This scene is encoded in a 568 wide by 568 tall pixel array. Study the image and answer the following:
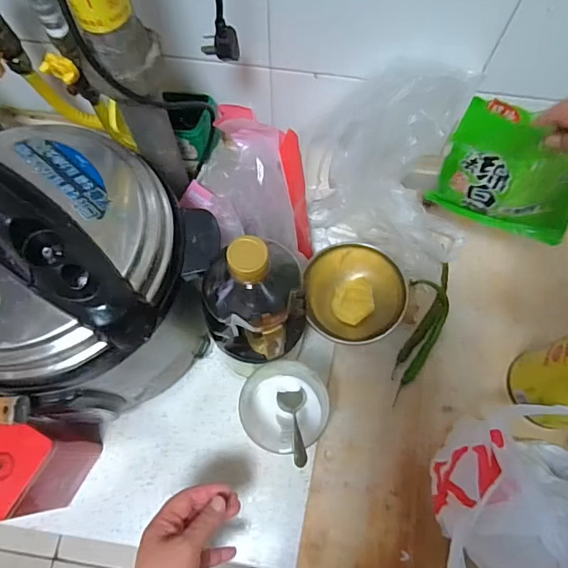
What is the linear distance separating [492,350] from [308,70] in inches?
17.12

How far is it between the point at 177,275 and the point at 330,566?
37.5 centimetres

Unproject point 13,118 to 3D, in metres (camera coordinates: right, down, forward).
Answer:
(-0.429, -0.262, 0.719)

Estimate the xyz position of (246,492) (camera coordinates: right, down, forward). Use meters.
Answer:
(-0.048, 0.264, 0.572)

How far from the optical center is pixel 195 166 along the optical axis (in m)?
0.644

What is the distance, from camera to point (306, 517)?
1.783 ft

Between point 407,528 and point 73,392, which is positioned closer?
point 73,392

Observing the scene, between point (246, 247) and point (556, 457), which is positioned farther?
point (556, 457)

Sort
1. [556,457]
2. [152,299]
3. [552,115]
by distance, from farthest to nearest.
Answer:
[556,457] → [152,299] → [552,115]

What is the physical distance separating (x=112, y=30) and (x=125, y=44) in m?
0.021

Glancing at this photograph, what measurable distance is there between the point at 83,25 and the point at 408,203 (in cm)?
40.9

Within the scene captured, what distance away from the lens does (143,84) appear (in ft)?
1.447

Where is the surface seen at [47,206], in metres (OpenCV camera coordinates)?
(-0.203, -0.066, 0.389)

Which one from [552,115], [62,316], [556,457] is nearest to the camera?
[552,115]

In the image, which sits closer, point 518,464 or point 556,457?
point 518,464

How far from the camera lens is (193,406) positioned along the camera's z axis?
1.983 ft

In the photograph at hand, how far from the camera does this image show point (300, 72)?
56.4 centimetres

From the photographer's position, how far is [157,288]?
0.420 m

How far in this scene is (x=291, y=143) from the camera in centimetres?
53.4

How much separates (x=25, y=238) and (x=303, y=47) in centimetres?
37.5

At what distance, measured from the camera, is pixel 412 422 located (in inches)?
22.60

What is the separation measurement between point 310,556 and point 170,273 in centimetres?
36.4

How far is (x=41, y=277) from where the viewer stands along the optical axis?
0.371 m
